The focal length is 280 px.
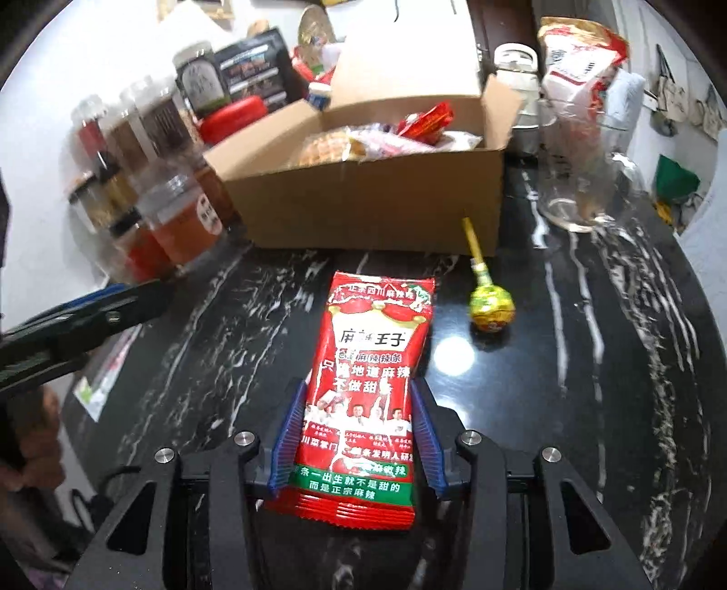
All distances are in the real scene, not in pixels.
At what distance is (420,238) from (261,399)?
0.162 meters

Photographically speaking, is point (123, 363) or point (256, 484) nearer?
point (256, 484)

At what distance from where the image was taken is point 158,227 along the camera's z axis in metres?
0.249

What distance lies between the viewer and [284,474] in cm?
7.5

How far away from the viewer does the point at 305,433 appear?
0.106m

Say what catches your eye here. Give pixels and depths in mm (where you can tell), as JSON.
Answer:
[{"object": "black marbled desk", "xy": [591, 363], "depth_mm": 124}, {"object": "cardboard box", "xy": [364, 204], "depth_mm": 193}, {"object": "lollipop", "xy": [491, 309], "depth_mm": 144}, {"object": "red snack packet", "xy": [370, 386], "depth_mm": 117}, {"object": "glass mug", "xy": [586, 182]}]

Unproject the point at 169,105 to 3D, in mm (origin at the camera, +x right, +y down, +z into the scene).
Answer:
(-225, -245, 208)

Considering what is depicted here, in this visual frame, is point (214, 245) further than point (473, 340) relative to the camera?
Yes

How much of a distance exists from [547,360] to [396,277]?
4.82 inches

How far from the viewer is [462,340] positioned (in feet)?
0.529

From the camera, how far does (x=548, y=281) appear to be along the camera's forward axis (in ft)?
0.559

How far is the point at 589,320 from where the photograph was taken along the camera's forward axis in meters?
0.141

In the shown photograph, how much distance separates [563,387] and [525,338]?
0.130 ft

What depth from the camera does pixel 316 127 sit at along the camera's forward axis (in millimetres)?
340

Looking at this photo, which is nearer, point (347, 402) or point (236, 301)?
point (347, 402)

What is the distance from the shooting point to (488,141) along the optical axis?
248 mm

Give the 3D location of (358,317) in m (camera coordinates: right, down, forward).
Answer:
(0.000, 0.004, 0.143)
